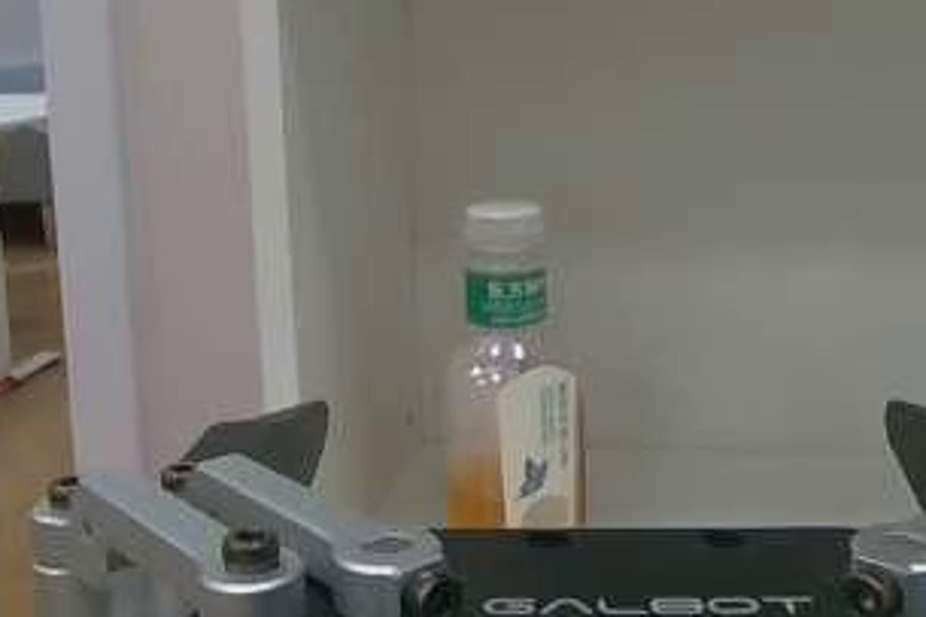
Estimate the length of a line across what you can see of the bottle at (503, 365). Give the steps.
True size ~ 3.8 cm
Edges: (455, 360), (530, 369)
Apparent size = sqrt((530 - 455)**2 + (369 - 360)**2) = 76 px
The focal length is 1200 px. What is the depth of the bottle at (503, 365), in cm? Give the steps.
Depth = focal length * true size / apparent size = 1200 * 3.8 / 76 = 60.0 cm
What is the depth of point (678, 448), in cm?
80.5
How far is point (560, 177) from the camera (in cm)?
79.3
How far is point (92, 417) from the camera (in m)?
0.86
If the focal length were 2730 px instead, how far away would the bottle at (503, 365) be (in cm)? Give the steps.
Depth = focal length * true size / apparent size = 2730 * 3.8 / 76 = 136.5 cm
